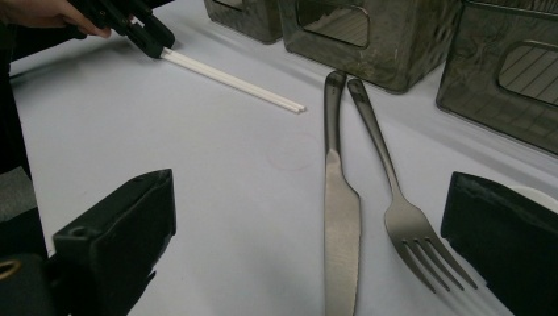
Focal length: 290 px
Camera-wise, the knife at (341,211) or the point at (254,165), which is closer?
The knife at (341,211)
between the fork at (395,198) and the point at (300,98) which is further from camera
The point at (300,98)
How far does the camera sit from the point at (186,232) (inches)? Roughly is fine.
7 inches
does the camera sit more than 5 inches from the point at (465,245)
No
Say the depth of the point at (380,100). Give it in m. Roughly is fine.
0.23 meters
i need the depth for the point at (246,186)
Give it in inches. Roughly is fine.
8 inches
